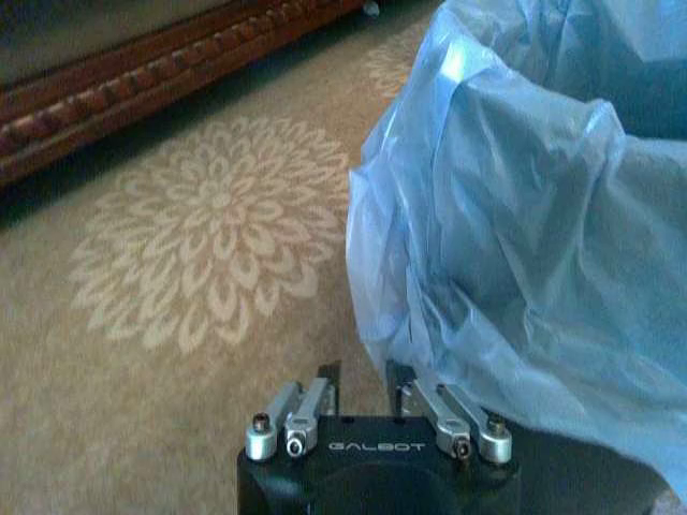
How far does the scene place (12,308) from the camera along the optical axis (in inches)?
18.13

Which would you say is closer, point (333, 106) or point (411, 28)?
point (333, 106)

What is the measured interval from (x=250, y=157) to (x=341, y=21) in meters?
0.550

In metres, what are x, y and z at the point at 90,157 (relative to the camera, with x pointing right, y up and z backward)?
(-0.493, 0.148, -0.661)

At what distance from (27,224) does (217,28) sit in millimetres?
395

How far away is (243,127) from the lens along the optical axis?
2.292 feet

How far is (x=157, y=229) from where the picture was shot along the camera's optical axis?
0.538m

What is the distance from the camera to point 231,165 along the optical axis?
62.4 centimetres

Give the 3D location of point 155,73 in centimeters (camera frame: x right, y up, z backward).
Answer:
(-31.8, 23.0, -56.8)

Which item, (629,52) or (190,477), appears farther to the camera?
(190,477)

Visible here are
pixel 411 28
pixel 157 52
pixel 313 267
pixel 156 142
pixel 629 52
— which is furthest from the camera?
pixel 411 28

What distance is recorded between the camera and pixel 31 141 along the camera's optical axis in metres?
0.485

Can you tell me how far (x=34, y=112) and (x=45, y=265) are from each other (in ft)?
0.530

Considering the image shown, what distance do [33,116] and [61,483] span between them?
14.98 inches

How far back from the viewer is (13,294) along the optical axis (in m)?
0.476

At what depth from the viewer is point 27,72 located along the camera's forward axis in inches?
18.51

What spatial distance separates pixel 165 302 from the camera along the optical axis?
0.450 m
